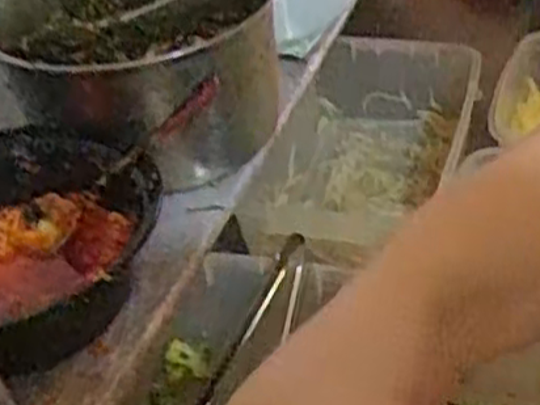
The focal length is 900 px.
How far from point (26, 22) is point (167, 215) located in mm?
186

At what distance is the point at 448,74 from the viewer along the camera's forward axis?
3.864 ft

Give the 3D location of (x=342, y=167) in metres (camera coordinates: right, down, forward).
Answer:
(0.089, -0.043, 1.102)

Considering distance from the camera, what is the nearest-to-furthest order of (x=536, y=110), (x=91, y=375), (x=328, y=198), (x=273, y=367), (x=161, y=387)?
(x=273, y=367) → (x=91, y=375) → (x=161, y=387) → (x=328, y=198) → (x=536, y=110)

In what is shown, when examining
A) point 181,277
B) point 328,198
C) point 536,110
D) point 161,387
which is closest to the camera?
point 181,277

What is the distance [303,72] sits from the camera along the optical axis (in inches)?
29.18

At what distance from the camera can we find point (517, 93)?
1.161m

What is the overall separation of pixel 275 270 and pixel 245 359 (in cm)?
10.4

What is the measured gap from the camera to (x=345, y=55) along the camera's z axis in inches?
46.67

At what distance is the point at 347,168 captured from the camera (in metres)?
1.099

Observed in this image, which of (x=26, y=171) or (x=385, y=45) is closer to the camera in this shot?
(x=26, y=171)

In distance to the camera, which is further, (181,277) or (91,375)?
(181,277)

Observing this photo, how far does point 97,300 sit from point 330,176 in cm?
59.5

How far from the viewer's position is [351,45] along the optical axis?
118.3 centimetres

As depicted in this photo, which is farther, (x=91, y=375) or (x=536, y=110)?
(x=536, y=110)

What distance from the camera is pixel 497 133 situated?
970 millimetres

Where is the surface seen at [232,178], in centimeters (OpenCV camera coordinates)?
(-2.5, -1.6, 62.6)

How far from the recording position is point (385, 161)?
3.689 feet

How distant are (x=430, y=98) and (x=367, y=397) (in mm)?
955

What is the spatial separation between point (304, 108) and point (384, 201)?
19.8 cm

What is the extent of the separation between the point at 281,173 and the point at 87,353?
0.623m

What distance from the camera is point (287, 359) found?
0.988 feet

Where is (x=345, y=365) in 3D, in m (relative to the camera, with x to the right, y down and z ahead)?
(0.025, 0.054, 0.302)
